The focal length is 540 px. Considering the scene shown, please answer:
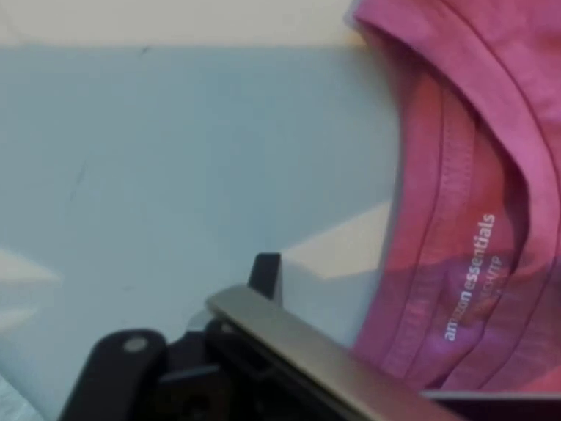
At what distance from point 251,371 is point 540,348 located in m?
0.11

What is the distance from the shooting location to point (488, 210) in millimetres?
149

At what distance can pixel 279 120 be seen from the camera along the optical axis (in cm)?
14.7

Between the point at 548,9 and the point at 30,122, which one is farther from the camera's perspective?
the point at 30,122

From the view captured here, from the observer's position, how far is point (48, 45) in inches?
5.74

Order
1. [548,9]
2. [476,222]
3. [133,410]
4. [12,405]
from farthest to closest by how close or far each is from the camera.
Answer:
[12,405] > [476,222] > [548,9] > [133,410]

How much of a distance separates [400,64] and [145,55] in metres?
0.07

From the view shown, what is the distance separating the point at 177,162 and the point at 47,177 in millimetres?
37

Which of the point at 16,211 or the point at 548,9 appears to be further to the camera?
the point at 16,211

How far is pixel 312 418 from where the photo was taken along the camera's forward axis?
0.290 feet

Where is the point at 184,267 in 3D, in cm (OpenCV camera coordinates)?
(-2.9, 1.7, 16.5)

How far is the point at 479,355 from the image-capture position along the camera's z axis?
0.17 m

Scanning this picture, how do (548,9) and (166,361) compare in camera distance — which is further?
(548,9)

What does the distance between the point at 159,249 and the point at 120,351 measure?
0.206ft

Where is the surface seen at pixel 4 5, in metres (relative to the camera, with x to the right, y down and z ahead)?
(-0.070, -0.053, 0.143)

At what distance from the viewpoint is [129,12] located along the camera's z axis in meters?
0.14

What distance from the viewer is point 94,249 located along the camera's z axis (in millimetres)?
165

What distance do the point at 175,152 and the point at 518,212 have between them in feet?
0.32

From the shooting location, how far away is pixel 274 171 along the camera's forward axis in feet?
0.50

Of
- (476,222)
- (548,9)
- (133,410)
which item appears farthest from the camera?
(476,222)

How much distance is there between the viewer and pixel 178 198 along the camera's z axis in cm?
15.7

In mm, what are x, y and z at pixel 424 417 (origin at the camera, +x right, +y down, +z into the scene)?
(20, 29, 75)

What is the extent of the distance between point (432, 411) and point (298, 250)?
87mm
